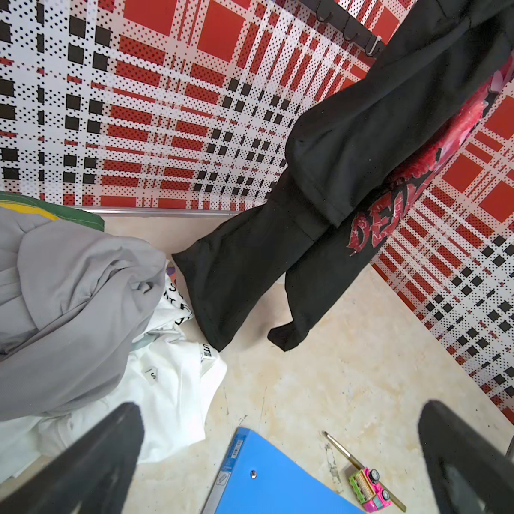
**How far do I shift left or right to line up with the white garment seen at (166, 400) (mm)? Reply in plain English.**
It comes to 133 millimetres to the left.

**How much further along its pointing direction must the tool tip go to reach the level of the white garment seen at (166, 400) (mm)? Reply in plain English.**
About 176 millimetres.

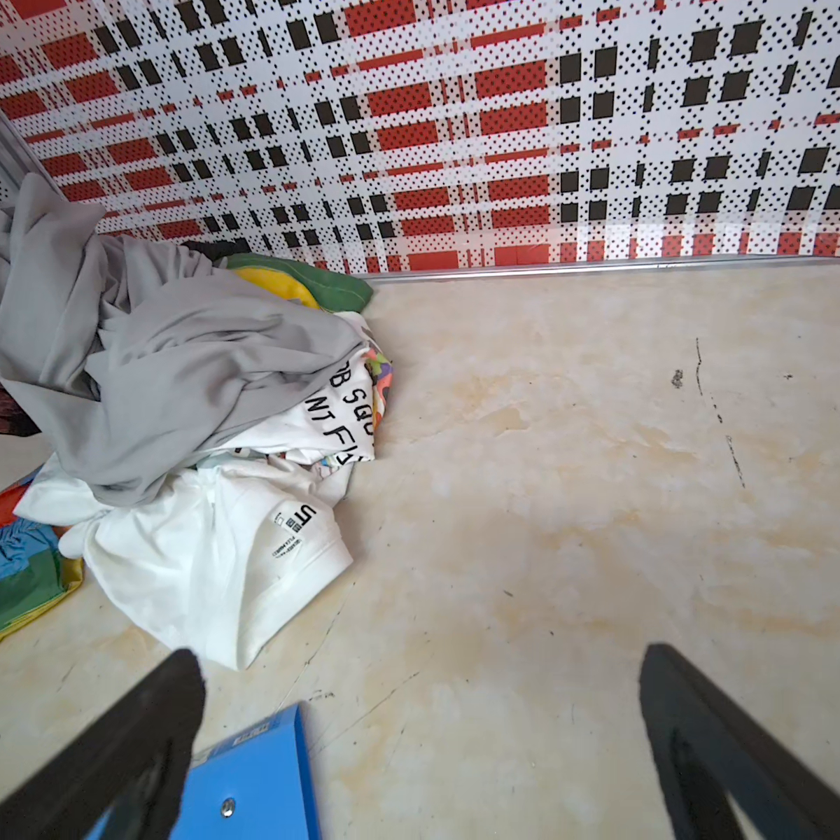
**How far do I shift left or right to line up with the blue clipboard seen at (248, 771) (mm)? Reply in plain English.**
It comes to 96 millimetres to the left.

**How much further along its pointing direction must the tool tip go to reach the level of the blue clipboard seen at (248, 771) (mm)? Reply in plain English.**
About 87 millimetres.

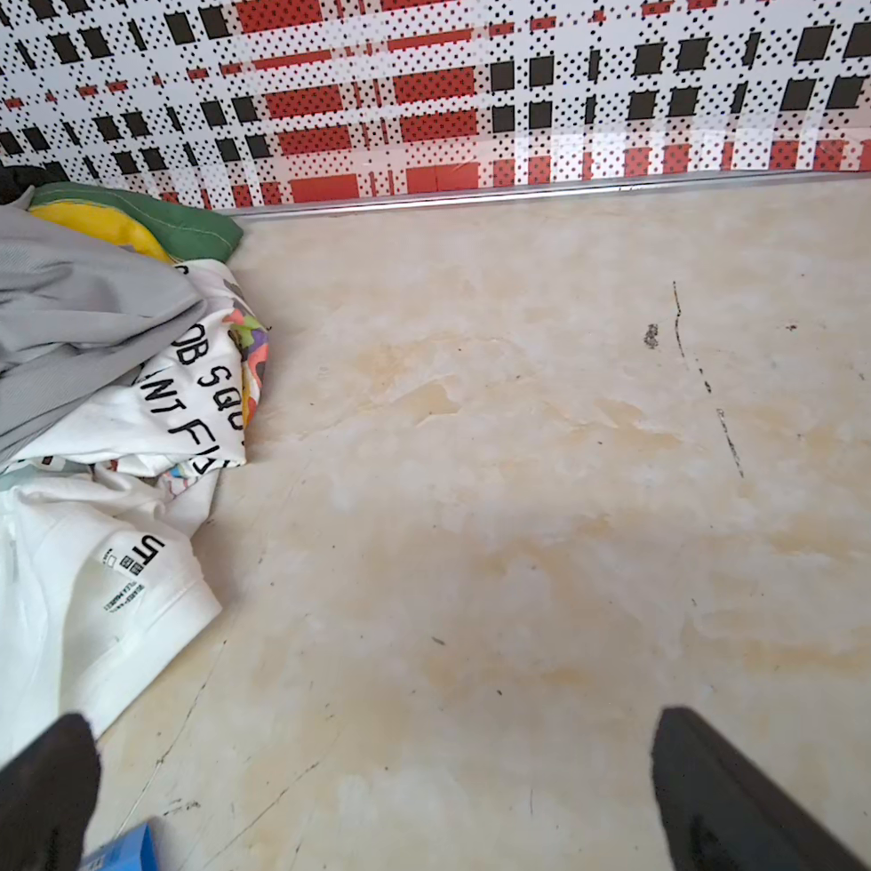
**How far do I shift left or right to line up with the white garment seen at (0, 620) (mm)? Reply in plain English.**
It comes to 188 millimetres to the left.

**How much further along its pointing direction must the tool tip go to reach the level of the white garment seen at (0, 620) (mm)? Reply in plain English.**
About 163 millimetres.

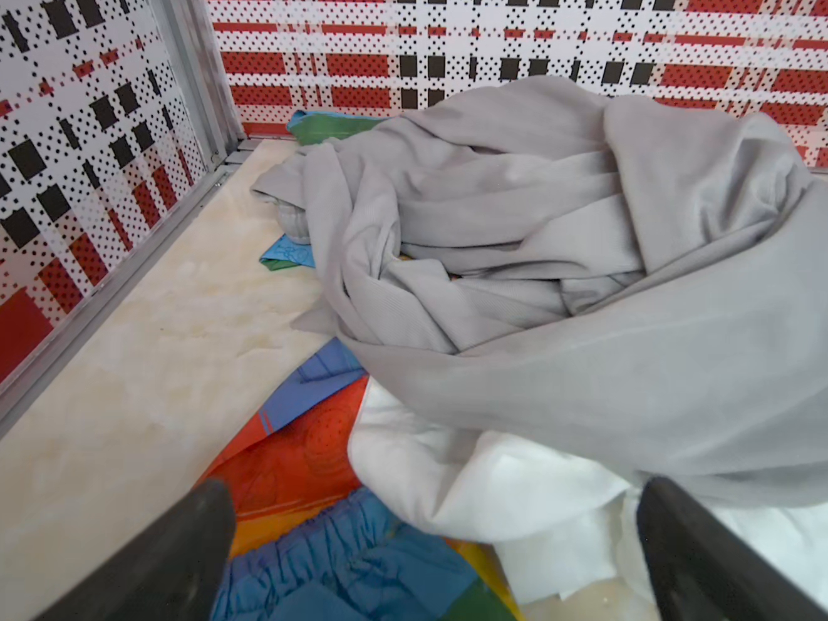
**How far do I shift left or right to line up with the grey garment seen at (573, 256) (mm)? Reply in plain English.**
It comes to 60 millimetres to the right.

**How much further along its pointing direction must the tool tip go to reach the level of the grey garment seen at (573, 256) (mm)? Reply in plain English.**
About 97 millimetres.

